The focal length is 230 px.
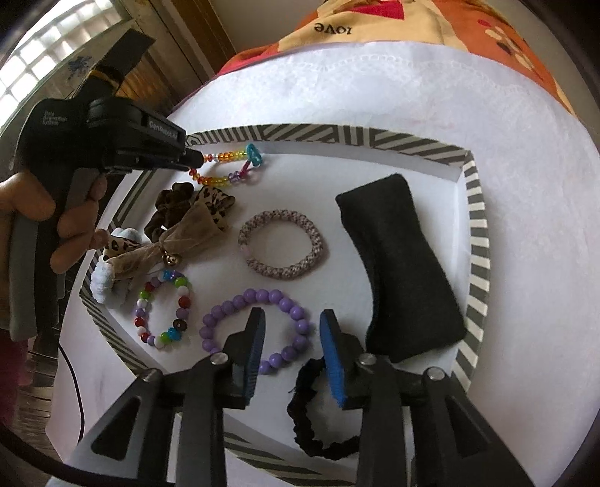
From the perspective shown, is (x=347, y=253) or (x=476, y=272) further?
(x=347, y=253)

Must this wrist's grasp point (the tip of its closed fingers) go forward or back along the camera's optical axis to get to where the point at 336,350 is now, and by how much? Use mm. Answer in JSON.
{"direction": "back", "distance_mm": 44}

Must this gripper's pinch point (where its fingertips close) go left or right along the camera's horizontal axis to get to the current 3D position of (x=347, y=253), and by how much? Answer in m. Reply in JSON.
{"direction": "right", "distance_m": 0.037}

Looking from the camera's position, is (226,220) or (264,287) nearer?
(264,287)

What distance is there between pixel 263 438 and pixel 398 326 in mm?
105

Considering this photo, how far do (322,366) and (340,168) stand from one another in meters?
0.152

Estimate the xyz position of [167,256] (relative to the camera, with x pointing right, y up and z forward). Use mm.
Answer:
(-107, -1, 180)

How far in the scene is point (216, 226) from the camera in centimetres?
17.4

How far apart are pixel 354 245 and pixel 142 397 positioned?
14.4 cm

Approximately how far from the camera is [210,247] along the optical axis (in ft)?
0.608

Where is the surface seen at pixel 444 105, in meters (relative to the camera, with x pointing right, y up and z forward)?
(0.149, 0.145, 0.147)

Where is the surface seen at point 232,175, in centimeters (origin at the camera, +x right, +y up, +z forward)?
(-5.5, 7.7, 20.7)

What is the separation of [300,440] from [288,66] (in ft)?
1.184

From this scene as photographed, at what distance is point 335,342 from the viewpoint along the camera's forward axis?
91 mm

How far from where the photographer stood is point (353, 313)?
0.435 feet

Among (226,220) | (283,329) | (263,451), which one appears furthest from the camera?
(226,220)

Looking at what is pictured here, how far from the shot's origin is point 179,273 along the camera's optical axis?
179 mm

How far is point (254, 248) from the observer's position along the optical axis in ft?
0.564

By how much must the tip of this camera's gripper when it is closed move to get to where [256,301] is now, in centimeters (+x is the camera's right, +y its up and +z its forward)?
(-2.4, 0.5, 2.3)

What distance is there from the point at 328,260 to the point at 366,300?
0.120ft

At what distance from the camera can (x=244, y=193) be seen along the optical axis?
201mm

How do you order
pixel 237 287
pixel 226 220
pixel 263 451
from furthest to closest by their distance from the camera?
pixel 226 220 → pixel 237 287 → pixel 263 451

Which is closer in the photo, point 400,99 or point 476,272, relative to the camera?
point 476,272

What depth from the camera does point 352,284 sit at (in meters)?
0.140

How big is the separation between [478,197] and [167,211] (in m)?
0.242

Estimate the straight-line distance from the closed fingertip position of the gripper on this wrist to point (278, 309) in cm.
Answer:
2.0

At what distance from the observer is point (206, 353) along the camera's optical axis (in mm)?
147
